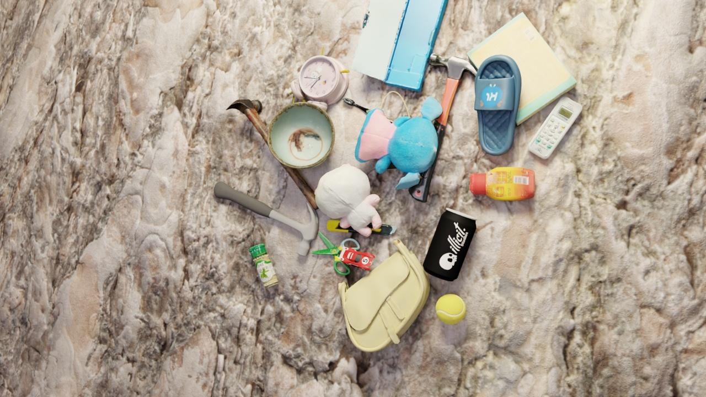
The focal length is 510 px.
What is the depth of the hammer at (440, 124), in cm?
114.7
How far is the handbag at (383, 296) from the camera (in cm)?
114.7
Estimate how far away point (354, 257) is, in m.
1.159
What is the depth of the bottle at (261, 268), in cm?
127.0
